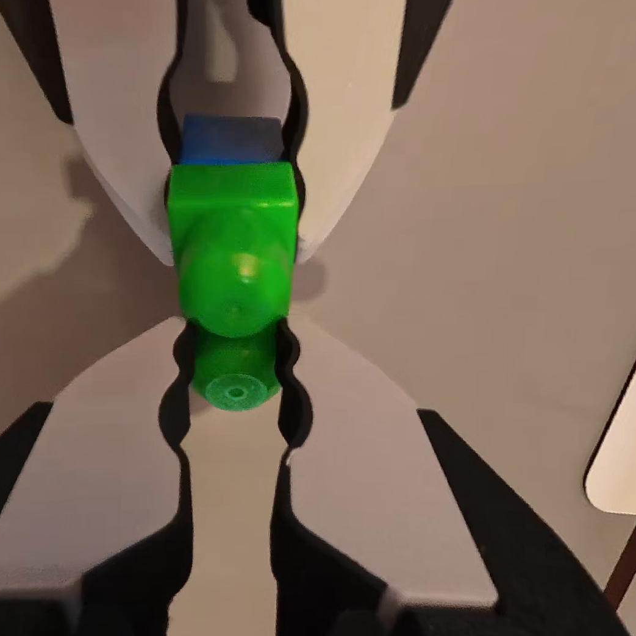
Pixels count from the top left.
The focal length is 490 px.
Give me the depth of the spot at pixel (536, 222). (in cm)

29.5 centimeters

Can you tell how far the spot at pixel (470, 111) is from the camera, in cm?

26.8 centimeters

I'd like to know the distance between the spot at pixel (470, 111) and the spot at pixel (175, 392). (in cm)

23.0 centimeters

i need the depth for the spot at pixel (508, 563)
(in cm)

6.9 centimeters

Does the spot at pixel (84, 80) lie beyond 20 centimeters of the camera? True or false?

false

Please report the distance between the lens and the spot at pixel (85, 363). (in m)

0.244 meters

